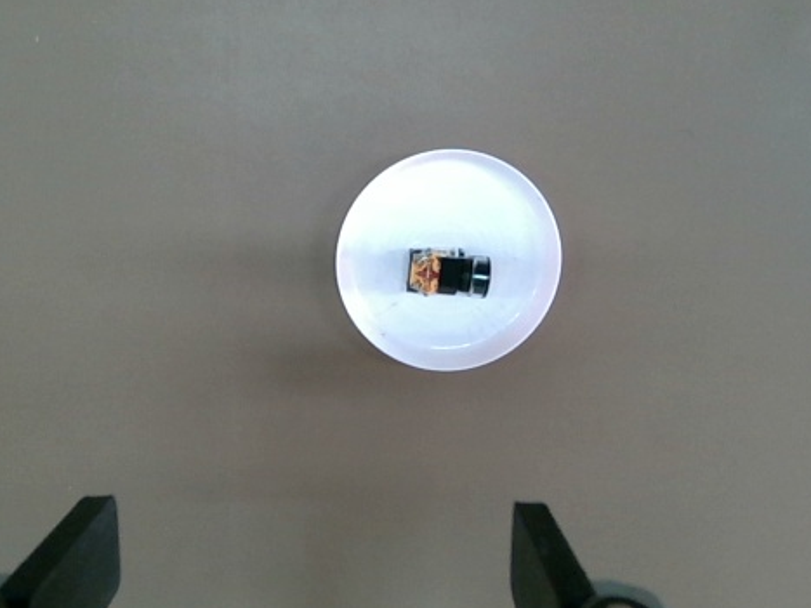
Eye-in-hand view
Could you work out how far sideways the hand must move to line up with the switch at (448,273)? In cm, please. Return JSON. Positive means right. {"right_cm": 8.1}
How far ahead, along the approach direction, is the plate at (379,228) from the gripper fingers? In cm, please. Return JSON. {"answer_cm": 40.4}
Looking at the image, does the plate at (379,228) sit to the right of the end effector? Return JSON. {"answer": true}
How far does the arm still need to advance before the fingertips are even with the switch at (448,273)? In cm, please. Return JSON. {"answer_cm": 38.1}
